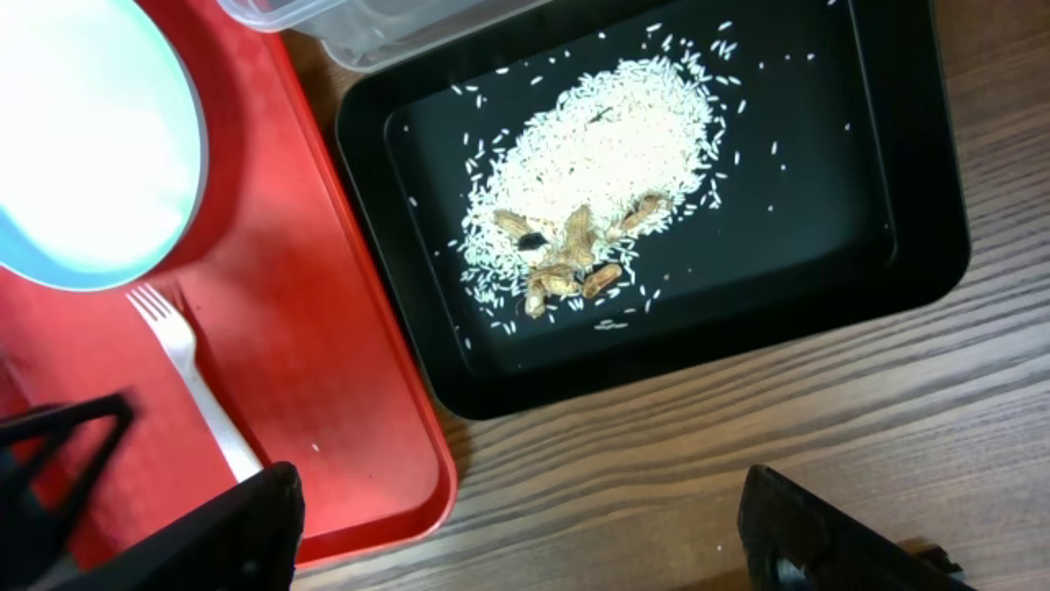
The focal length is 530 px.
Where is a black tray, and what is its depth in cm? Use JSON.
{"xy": [766, 276], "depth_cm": 29.1}
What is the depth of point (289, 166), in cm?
30.9
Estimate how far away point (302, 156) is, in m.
0.306
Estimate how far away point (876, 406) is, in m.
0.302
